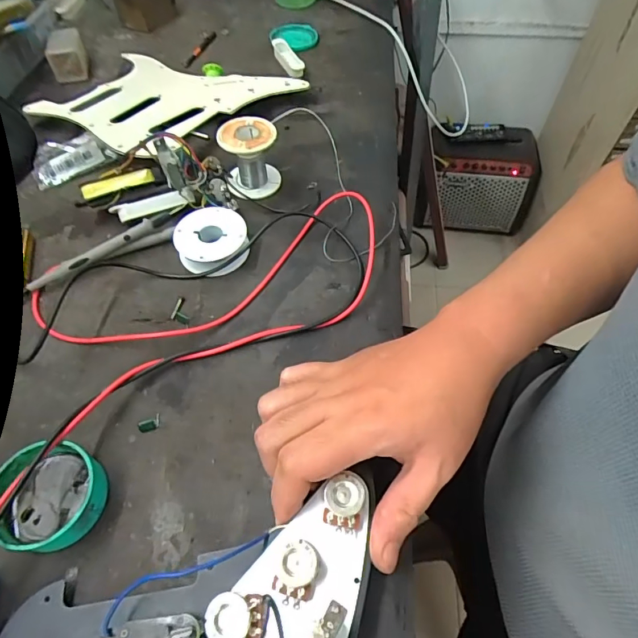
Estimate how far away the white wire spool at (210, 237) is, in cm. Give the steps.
Edges: (172, 240), (248, 240)
Real span ≈ 6.7 cm
Span in the image = 248 - 172 = 76 px
Focal length ≈ 440 px
Depth = focal length · real span / span in the image = 440 · 6.7 / 76 = 38.8 cm
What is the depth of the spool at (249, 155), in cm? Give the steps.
Edges: (248, 116), (248, 198)
Real span ≈ 7.9 cm
Span in the image = 198 - 116 = 82 px
Depth = focal length · real span / span in the image = 440 · 7.9 / 82 = 42.4 cm
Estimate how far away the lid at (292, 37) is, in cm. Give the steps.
Edges: (269, 37), (319, 37)
Real span ≈ 6.8 cm
Span in the image = 319 - 269 = 50 px
Depth = focal length · real span / span in the image = 440 · 6.8 / 50 = 59.8 cm
